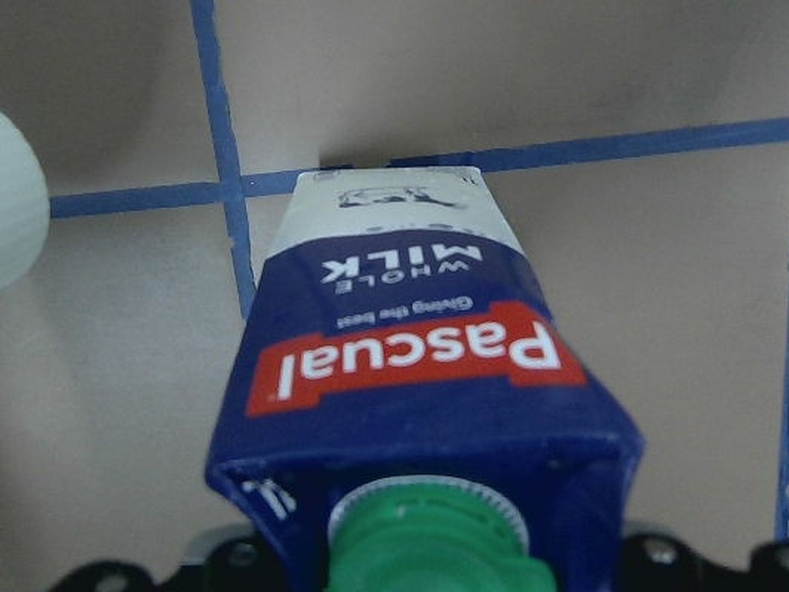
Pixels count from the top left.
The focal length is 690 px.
Question: How long is a straight line from the fingertips to the green cap in centimetres? Tell me briefly.
Answer: The Euclidean distance from the gripper fingertips to the green cap is 5.6cm.

